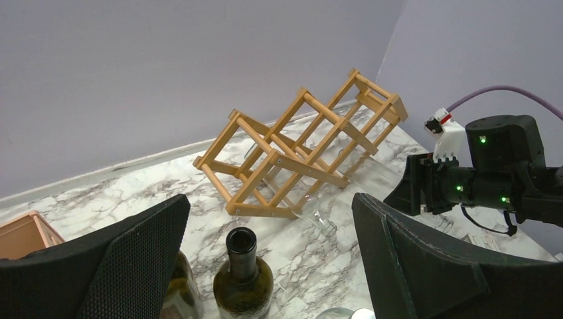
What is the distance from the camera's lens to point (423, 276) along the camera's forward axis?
78mm

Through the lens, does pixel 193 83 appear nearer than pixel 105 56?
No

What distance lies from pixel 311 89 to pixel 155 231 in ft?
2.62

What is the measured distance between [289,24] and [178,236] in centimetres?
64.9

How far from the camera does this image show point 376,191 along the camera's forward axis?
711 mm

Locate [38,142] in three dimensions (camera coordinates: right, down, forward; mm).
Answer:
(-492, -41, 568)

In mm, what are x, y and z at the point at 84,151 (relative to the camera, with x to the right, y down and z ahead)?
(-443, -25, 632)

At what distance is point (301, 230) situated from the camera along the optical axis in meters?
0.62

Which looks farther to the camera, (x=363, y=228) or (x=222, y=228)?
(x=222, y=228)

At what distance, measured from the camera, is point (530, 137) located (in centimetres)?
33.9

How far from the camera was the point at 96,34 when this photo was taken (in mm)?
494

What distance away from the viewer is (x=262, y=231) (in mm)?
607

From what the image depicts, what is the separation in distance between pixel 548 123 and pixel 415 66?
1.175 feet

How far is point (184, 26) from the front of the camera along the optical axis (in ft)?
1.83

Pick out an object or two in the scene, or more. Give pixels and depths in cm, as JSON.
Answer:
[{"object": "dark green bottle", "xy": [243, 266], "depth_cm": 28.7}]

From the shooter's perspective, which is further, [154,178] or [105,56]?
[154,178]

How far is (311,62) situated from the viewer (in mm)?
787

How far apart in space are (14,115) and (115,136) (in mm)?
171
